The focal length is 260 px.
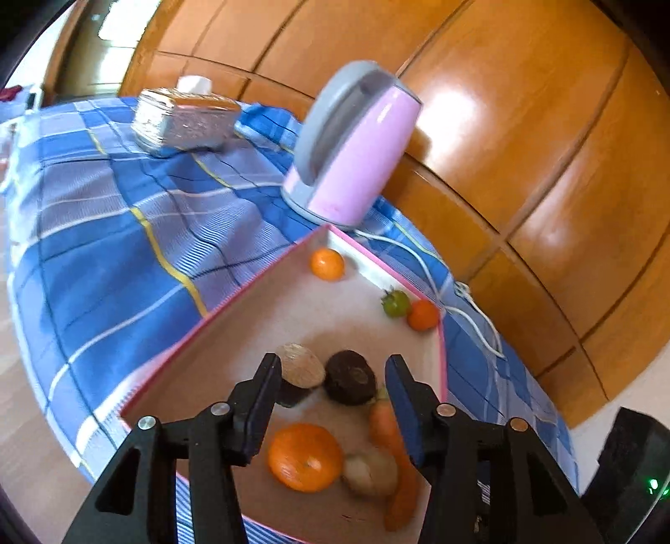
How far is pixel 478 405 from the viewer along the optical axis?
28.9cm

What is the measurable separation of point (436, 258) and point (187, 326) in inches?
19.18

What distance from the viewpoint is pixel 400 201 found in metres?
0.520

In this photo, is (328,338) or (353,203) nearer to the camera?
(328,338)

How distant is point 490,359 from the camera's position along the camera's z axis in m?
0.402

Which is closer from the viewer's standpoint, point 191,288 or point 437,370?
point 191,288

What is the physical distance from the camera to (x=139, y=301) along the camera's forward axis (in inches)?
5.52

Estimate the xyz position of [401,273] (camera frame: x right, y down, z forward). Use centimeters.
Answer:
(10.6, -2.8, 38.5)

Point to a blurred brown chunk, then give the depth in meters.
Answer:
(371,471), 0.122 meters

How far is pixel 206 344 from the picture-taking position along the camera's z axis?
0.475ft

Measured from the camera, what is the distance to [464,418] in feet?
0.225

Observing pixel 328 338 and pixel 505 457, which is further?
pixel 328 338

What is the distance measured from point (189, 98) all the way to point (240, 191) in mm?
184

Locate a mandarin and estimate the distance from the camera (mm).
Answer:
[305,456], 105 mm

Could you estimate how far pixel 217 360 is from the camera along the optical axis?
149mm

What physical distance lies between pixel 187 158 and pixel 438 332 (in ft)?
1.421

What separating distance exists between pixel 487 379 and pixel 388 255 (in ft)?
0.865

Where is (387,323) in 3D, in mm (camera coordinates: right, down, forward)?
(61, 36, 282)

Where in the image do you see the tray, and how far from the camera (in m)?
[218,312], 0.142 m

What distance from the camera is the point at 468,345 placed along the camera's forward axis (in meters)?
0.367
